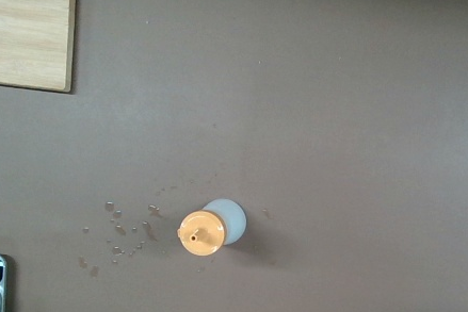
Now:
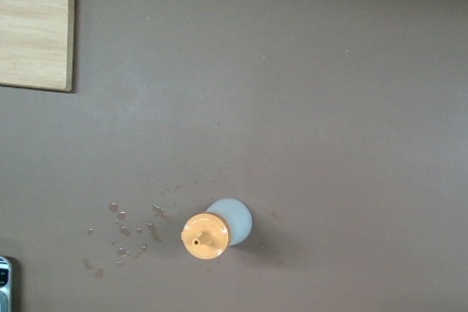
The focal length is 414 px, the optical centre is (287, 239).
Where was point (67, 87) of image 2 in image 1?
[66, 88]
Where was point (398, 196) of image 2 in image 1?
[388, 198]
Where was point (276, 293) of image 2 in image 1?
[269, 292]
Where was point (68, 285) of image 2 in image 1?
[63, 284]
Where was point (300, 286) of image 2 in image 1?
[292, 286]
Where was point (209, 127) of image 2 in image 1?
[205, 129]
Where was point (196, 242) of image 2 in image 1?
[193, 238]
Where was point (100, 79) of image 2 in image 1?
[99, 81]
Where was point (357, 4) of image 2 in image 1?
[350, 14]
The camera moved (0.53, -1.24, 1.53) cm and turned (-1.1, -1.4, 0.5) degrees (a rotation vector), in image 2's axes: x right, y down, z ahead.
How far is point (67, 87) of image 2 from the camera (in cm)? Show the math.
Match in image 1: (66, 88)
Lens distortion: small
With the camera's turn undone = (66, 88) rotated by (1.1, 1.4, -0.5) degrees = (76, 83)
Parallax in x = 76 - 67 = 9 px, too small to triangulate
Depth by eye ≈ 59.5 cm
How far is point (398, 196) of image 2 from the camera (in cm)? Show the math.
Match in image 1: (388, 198)
Lens distortion: small
With the camera's turn undone = (388, 198) rotated by (1.1, 1.4, -0.5) degrees = (399, 189)
Parallax in y = 189 - 196 = -7 px, too small to triangulate
Depth by eye ≈ 61.3 cm
